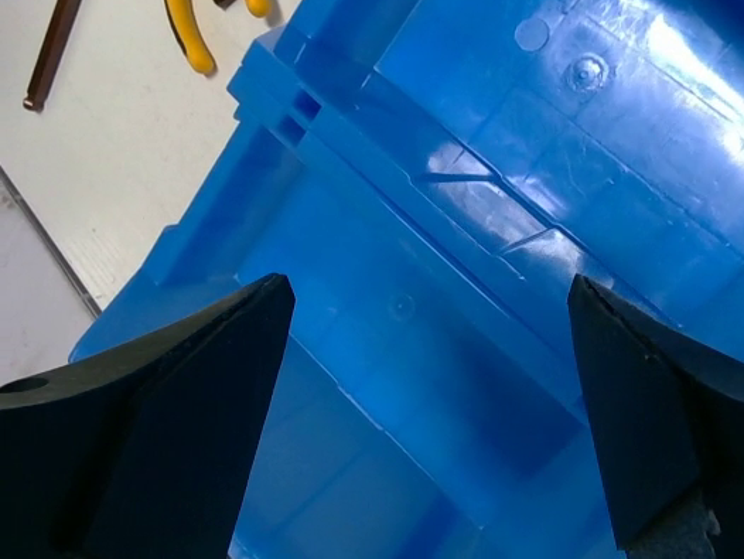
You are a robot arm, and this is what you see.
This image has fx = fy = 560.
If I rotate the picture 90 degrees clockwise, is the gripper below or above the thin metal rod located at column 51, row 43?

below

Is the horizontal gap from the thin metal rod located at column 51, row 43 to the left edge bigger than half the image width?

no

